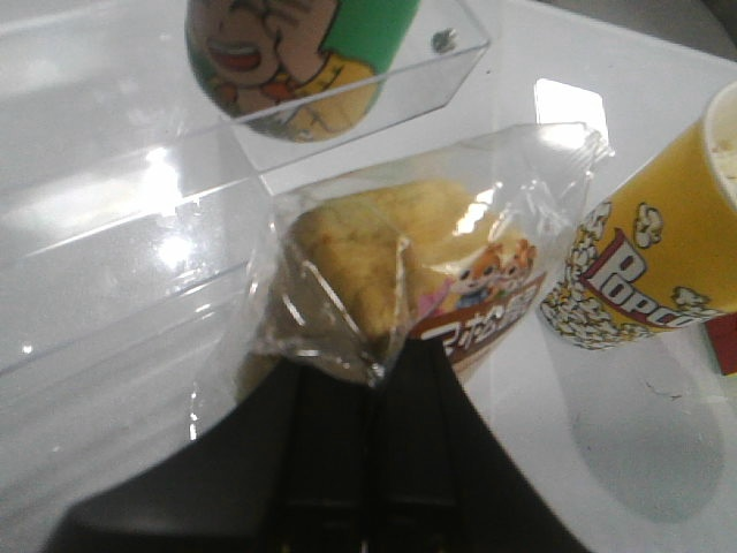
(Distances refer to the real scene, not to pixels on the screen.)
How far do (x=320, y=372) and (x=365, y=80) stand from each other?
0.327 feet

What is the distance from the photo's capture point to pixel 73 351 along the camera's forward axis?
315mm

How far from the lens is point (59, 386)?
1.003 ft

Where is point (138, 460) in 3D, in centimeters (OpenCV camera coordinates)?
(-12.3, 11.2, 30.4)

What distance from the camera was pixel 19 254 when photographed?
32.8 centimetres

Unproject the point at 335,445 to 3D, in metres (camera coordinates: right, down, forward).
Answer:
(-0.005, 0.028, 0.082)

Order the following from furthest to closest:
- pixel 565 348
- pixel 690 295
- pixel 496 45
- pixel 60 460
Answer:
pixel 496 45, pixel 565 348, pixel 690 295, pixel 60 460

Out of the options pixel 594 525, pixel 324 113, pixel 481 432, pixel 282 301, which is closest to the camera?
pixel 481 432

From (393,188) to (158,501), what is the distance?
0.084 m

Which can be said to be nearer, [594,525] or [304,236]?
[304,236]

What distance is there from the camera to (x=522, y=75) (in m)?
0.537

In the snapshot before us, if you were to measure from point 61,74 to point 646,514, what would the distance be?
1.622 ft

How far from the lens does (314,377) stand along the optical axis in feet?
0.328

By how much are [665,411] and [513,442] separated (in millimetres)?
133

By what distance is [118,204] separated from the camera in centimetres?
36.0

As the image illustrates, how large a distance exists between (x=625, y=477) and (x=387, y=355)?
36.0cm

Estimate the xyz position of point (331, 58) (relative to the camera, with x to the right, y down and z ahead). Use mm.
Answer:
(-10, -53, 155)

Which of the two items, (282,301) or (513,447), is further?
(513,447)

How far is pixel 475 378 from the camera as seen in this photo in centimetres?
38.5

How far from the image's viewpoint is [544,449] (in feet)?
1.243

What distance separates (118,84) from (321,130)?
0.281 metres

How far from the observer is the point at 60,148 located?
36.4 centimetres

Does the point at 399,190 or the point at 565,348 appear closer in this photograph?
the point at 399,190
